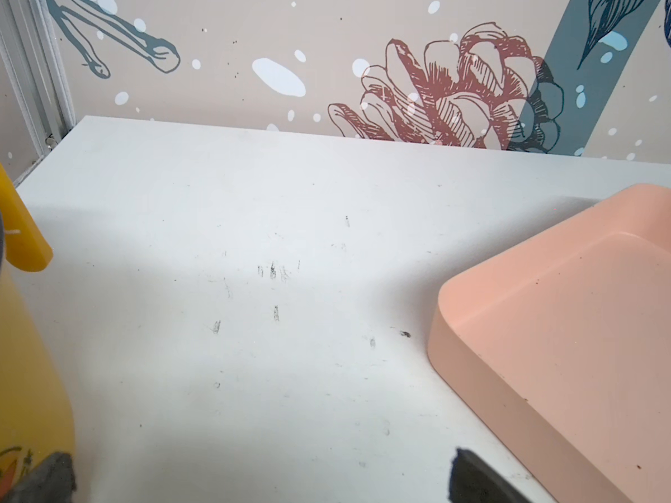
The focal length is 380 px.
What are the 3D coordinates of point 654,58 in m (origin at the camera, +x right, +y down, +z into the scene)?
(0.322, -0.188, 0.469)

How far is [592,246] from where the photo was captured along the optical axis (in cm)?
36.3

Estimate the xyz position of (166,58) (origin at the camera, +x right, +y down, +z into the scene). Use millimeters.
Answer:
(-190, -203, 396)

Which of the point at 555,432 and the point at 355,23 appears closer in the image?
the point at 555,432

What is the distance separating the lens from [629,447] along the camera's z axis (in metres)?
0.232

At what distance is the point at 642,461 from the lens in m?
0.229

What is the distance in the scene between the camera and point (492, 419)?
216mm

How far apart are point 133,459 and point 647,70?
587 millimetres

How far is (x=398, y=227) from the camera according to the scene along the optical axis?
0.337 metres

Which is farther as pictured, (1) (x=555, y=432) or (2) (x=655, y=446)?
(2) (x=655, y=446)

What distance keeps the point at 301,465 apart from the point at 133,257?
178mm

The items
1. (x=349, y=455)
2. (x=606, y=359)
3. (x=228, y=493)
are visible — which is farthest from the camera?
(x=606, y=359)

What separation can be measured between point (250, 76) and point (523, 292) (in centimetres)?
33.4

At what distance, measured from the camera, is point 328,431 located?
20.0 centimetres

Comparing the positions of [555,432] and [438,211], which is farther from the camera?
[438,211]

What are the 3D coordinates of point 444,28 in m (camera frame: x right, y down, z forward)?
(0.107, -0.216, 0.423)

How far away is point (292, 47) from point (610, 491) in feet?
1.344

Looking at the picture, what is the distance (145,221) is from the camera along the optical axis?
0.287 m

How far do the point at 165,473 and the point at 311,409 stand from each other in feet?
0.261

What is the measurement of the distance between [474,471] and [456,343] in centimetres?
12.4

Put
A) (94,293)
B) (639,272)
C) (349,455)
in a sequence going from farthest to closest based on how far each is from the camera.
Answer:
(639,272), (94,293), (349,455)

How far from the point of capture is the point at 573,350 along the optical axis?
0.273m

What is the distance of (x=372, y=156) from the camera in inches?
16.63
